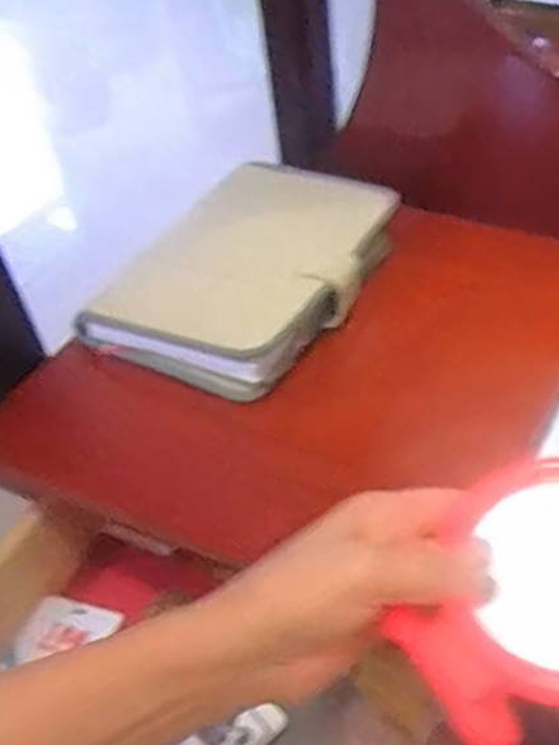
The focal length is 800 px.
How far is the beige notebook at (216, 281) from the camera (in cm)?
61.2
